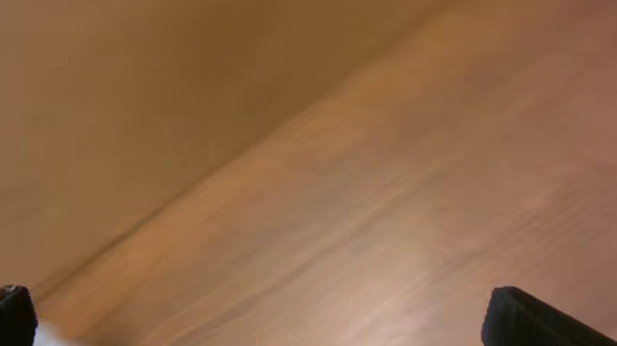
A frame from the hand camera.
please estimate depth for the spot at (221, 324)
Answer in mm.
~535mm
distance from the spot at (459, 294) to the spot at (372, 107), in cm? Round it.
~23cm
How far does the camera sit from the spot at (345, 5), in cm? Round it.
~50cm
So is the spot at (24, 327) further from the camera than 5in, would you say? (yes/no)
no
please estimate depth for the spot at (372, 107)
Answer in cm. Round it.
~58cm
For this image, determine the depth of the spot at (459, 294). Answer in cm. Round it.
~49cm
